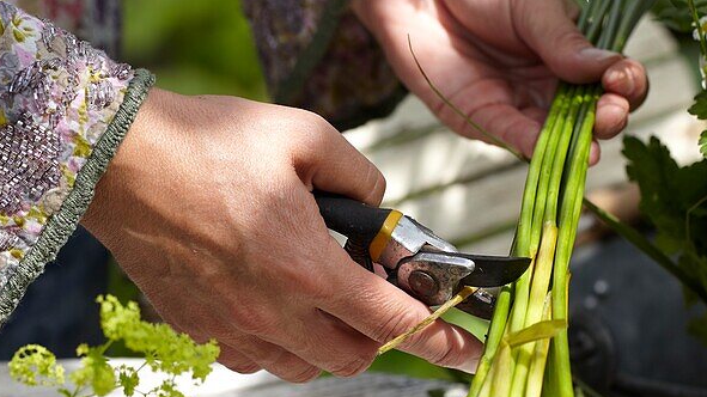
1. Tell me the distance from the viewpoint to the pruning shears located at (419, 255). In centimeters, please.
77cm
